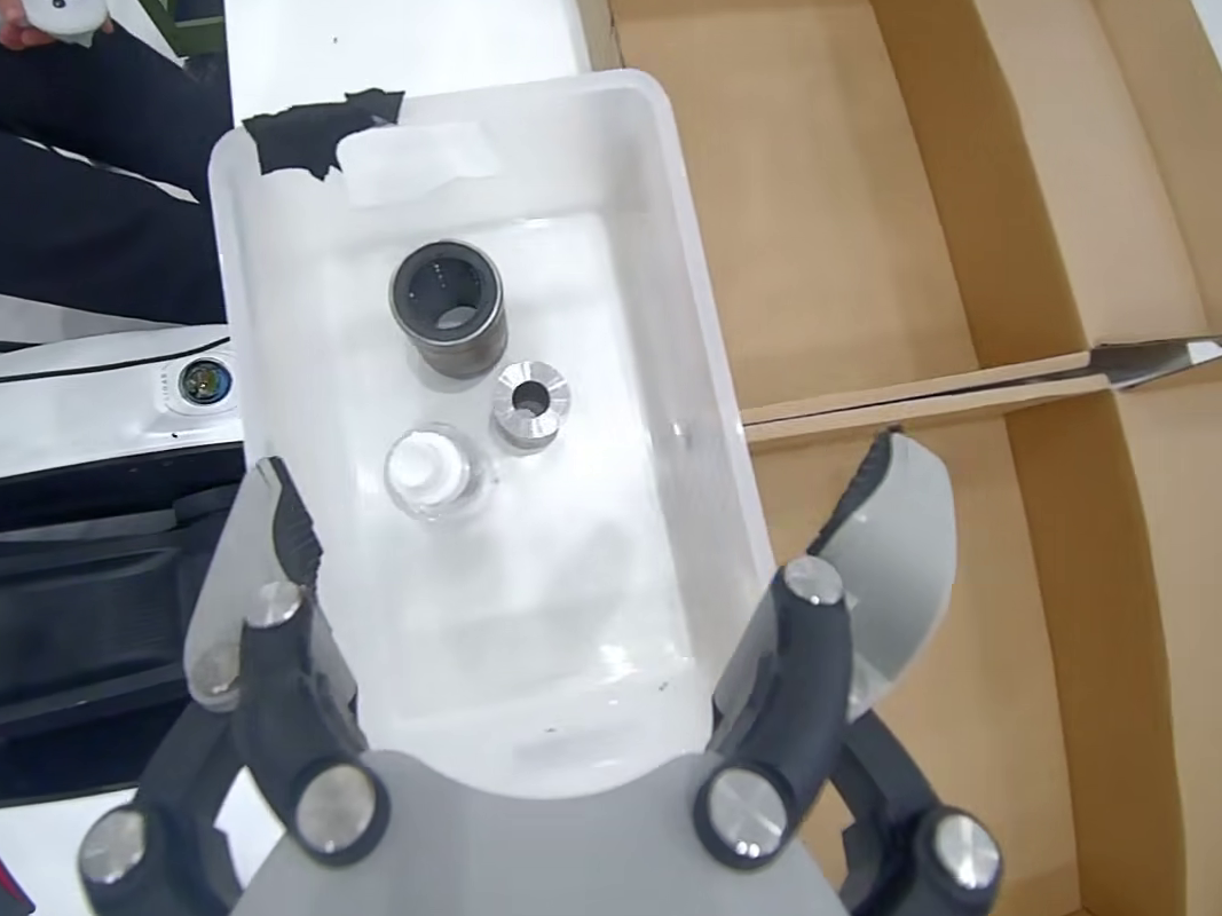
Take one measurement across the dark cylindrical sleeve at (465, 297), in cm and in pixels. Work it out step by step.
True span ≈ 4.9 cm
Edge pixels: (411, 339), (498, 274)
Span in pixels = √((498 − 411)² + (339 − 274)²) = 109 px
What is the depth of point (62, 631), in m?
0.539
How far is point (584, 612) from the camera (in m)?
0.303
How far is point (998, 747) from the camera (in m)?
0.301
